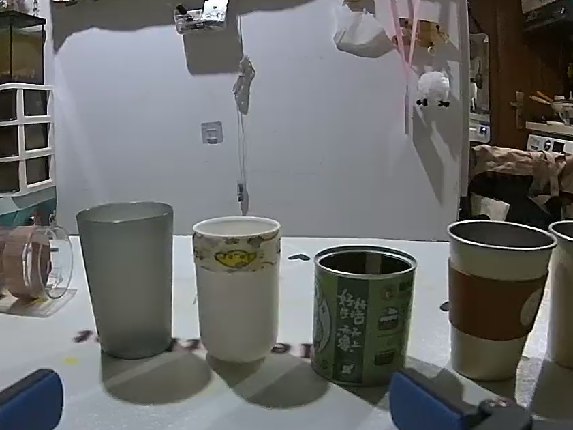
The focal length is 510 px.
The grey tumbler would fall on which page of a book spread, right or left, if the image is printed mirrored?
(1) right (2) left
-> 1
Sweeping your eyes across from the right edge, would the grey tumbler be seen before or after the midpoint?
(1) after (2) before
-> 1
